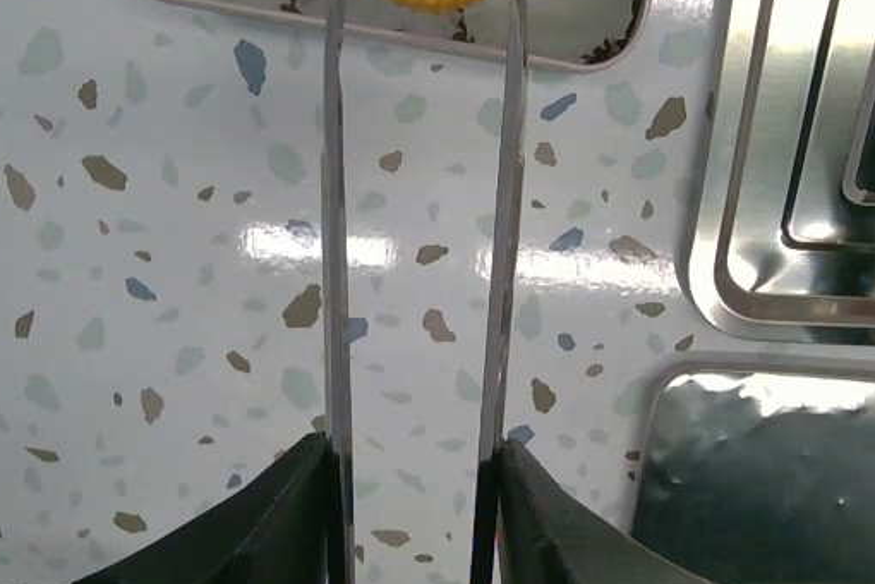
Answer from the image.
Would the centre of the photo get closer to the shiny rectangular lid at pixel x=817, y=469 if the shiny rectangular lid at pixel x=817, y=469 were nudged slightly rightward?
No.
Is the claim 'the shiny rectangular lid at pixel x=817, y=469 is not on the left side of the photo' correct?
Yes.
